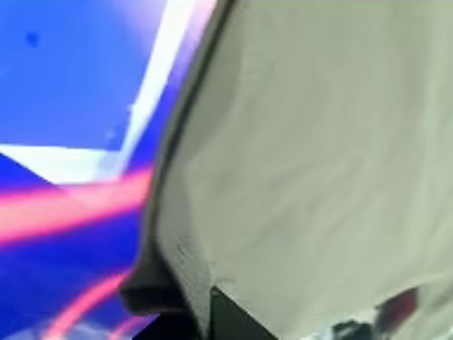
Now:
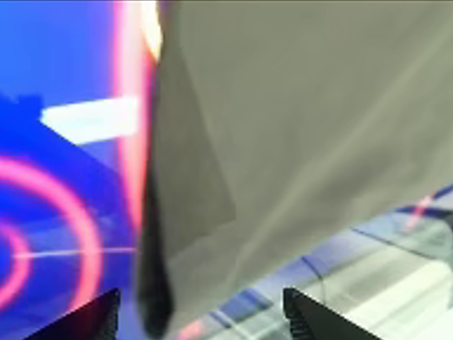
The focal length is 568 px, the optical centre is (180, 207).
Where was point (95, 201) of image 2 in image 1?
moved
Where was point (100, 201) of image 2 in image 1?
moved
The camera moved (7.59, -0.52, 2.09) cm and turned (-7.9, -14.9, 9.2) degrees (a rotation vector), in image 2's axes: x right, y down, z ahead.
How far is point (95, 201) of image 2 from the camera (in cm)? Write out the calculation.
Match in image 1: it moved, so can't triangulate
Estimated depth: about 16.9 cm
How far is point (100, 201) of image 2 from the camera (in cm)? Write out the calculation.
Match in image 1: it moved, so can't triangulate
Estimated depth: about 17.0 cm
